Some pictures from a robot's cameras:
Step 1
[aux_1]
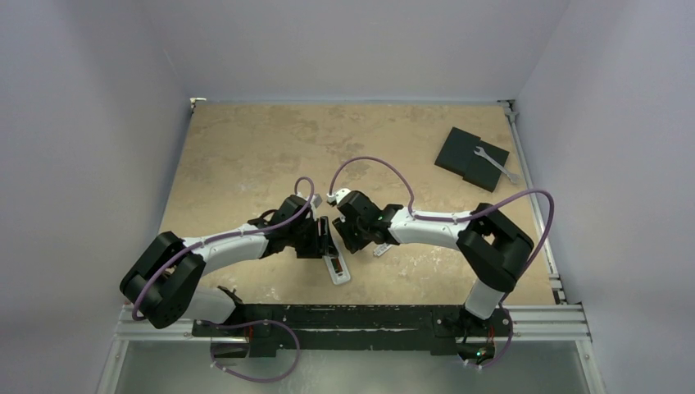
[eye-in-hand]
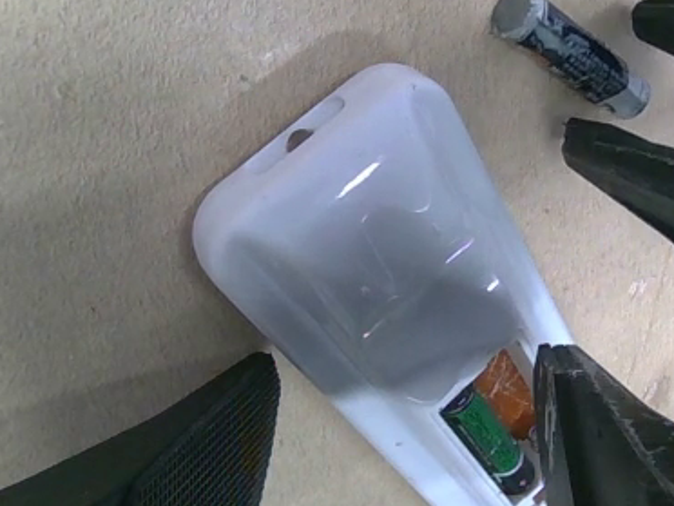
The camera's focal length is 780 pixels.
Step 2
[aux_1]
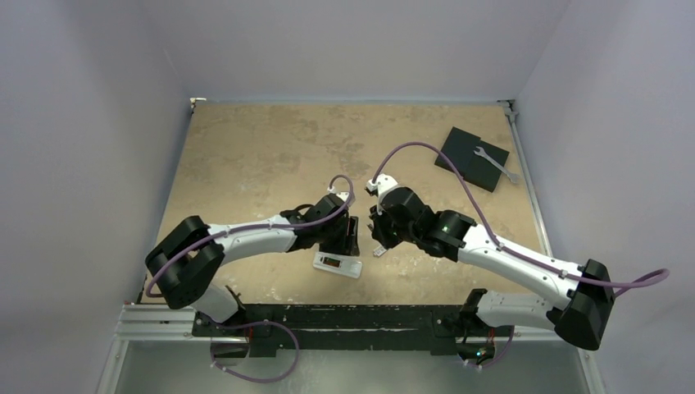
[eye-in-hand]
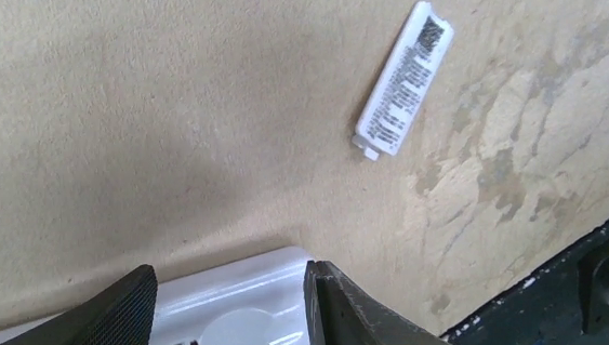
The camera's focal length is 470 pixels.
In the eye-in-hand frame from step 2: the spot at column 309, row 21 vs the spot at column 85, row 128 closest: the spot at column 85, row 128
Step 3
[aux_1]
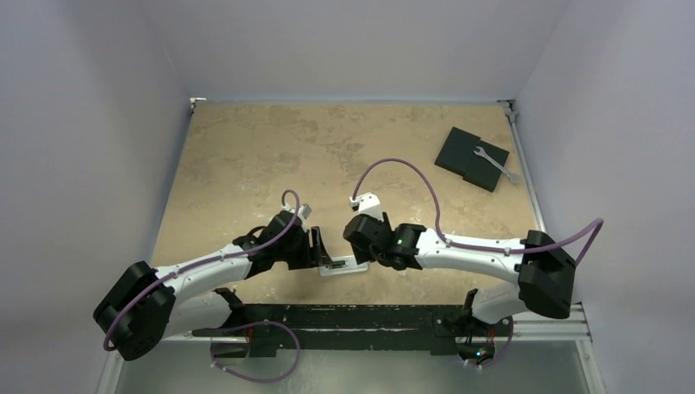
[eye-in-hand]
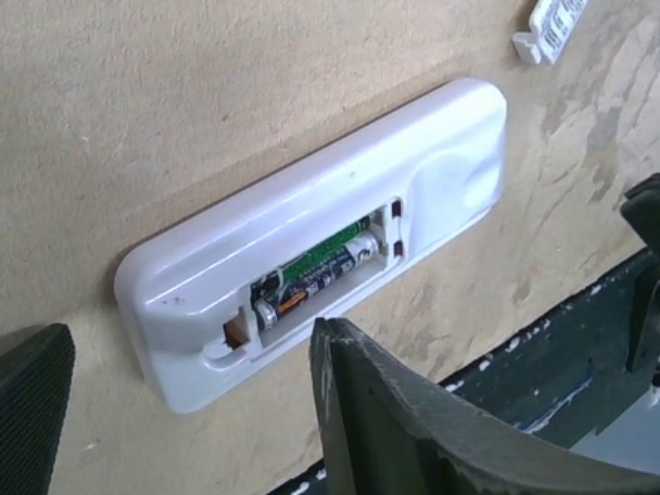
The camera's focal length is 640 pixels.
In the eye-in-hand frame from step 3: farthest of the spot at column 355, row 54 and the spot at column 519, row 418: the spot at column 519, row 418
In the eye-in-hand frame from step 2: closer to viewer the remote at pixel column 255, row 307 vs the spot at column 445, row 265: the remote at pixel column 255, row 307
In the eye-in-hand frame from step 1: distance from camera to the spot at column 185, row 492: 4.0 in
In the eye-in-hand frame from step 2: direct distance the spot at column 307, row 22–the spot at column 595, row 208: 9.6 in
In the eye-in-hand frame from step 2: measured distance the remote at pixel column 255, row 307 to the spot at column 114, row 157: 2.8 in
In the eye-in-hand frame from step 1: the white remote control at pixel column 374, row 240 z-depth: 5.1 in
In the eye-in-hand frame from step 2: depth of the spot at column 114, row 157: 5.6 in
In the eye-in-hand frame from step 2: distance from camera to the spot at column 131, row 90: 5.4 in
